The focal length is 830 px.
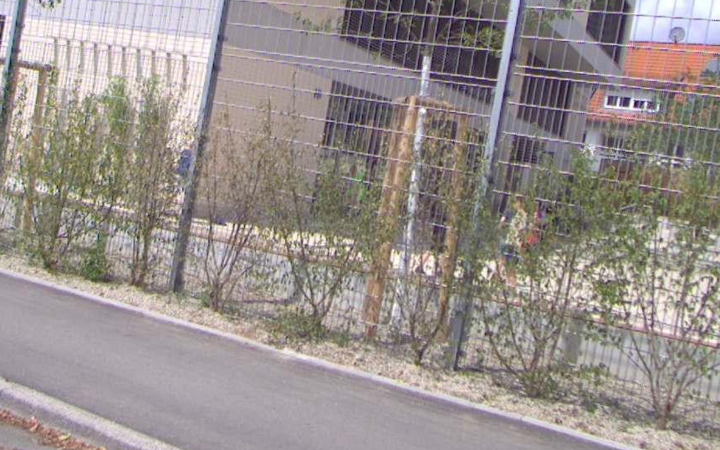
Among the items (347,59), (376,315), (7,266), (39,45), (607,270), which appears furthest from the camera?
(347,59)

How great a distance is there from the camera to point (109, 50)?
15.6 m

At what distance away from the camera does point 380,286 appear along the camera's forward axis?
21.4 feet

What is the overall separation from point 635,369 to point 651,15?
2.65 metres

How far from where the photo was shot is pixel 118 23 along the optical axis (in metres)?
15.5

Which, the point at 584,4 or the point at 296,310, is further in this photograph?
the point at 296,310

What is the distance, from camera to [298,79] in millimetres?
17379

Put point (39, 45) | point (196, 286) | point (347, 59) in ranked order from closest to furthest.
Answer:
point (196, 286) → point (39, 45) → point (347, 59)

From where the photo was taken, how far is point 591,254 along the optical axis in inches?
206

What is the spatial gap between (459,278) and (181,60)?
1048 centimetres

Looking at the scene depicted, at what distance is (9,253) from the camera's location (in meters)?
7.79

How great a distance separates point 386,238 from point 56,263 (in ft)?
9.86

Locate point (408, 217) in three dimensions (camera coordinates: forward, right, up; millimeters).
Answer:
(6050, 341, 58)

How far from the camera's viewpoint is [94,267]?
7.26 metres

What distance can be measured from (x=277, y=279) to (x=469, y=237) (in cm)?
168

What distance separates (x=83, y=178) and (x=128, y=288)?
3.72ft

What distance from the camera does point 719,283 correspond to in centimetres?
519

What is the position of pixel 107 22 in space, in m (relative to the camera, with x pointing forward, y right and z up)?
(15.62, -4.97, 3.82)

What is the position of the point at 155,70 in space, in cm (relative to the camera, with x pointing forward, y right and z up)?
(1513, -387, 280)

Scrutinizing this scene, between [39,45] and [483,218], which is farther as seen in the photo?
[39,45]

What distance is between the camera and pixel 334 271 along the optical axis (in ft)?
21.0

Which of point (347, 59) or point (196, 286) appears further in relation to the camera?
point (347, 59)

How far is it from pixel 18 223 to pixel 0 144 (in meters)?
0.82
